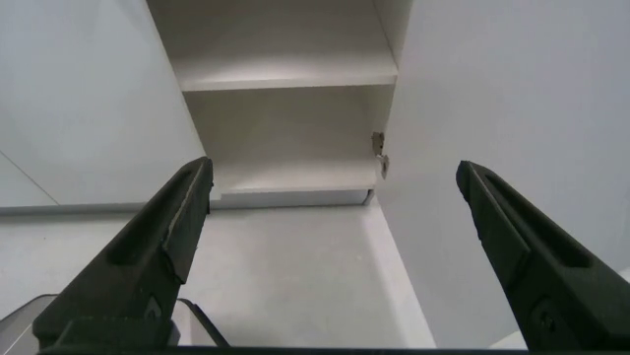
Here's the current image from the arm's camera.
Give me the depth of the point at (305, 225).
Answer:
about 0.804 m
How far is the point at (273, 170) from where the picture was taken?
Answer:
about 0.752 m
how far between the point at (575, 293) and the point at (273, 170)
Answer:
about 0.699 m
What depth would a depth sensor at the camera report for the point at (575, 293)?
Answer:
about 0.071 m
